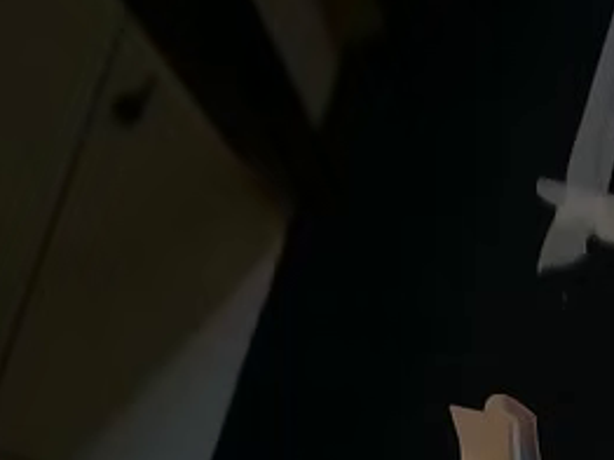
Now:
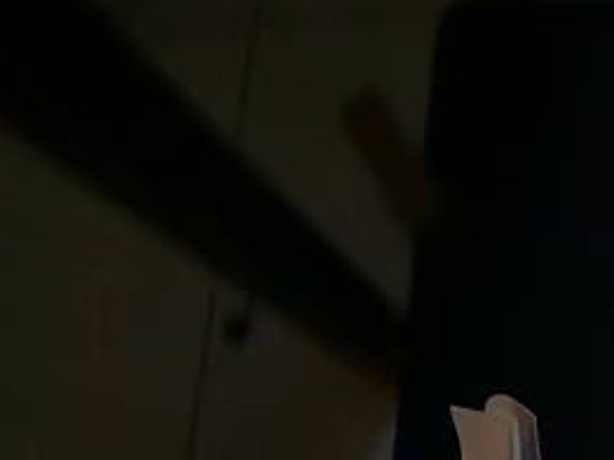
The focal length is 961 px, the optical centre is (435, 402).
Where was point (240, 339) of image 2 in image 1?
[129, 120]
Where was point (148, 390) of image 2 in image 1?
[15, 154]
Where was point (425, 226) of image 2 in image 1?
[357, 44]
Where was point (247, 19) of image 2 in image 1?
out of view
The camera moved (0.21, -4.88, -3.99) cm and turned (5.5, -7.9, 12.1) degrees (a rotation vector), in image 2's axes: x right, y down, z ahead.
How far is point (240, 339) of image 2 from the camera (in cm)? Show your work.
In image 1: (129, 120)
Lens distortion: small
With the camera's turn undone = (129, 120) rotated by (-5.5, 7.9, -12.1) degrees = (234, 278)
Parallax in y = 278 − 339 = -61 px
Pixels from centre = 278 − 402 = -124 px
Depth = (focal length × move down − pixels from centre × move ahead) / parallax = (961 × (-4.88) − (-124) × (-3.99)) / (-61) = (-4689.68 − 494.76) / (-61) = -5184.44 / (-61) = 85.0 cm
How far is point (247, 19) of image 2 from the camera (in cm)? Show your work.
In image 1: out of view, so can't triangulate
Depth ≈ 87.8 cm
